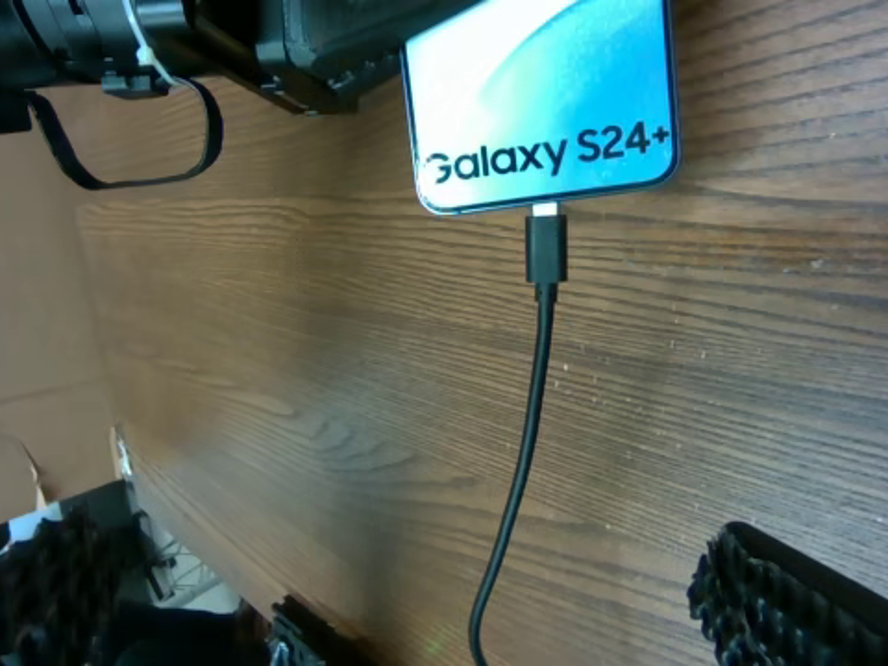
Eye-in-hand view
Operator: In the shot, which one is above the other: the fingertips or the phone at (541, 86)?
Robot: The phone at (541, 86).
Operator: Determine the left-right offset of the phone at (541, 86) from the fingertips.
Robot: 3.3 centimetres right.
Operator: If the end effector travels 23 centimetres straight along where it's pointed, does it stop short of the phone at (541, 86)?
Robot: Nope.
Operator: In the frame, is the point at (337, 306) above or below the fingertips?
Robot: Above.
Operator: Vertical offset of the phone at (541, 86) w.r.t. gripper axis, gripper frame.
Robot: 6.4 centimetres up.
